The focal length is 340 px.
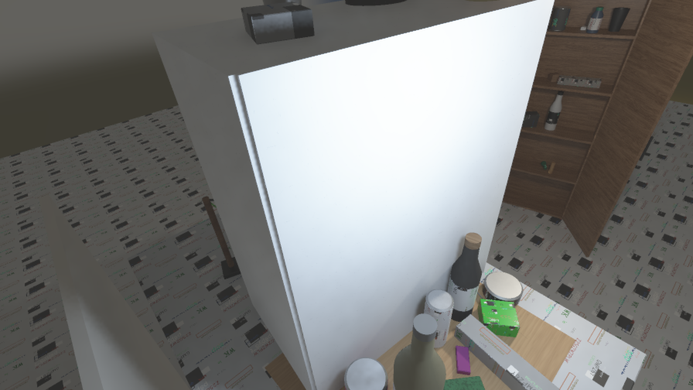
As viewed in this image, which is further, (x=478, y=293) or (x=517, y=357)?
(x=478, y=293)

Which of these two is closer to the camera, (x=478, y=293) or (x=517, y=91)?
(x=517, y=91)

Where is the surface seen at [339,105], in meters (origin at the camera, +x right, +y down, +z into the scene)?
(-0.008, -0.093, 0.355)

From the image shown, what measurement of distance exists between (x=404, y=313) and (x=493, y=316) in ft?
0.664

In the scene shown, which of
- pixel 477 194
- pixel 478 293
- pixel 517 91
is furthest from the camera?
pixel 478 293

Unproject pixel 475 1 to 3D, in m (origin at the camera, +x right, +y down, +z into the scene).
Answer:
(0.194, -0.292, 0.511)

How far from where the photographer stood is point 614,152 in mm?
1751

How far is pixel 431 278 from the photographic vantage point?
2.265 ft

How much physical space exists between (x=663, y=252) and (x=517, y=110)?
84.49 inches

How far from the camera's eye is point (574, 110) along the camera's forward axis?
203.4cm

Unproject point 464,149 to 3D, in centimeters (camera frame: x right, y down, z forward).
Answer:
(19.0, -7.3, 54.6)

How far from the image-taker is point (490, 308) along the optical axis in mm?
742

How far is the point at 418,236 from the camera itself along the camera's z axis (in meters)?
0.582

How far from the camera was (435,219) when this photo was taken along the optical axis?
1.935ft

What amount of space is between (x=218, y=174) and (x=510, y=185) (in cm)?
246.2

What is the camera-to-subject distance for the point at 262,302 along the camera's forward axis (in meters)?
0.674

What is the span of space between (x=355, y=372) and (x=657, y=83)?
5.877ft

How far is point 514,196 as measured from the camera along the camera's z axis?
2.474 meters

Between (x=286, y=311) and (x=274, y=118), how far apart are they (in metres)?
0.302

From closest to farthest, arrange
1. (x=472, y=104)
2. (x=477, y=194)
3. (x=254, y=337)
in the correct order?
1. (x=472, y=104)
2. (x=477, y=194)
3. (x=254, y=337)

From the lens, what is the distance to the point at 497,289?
785 millimetres

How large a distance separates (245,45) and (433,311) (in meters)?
0.548
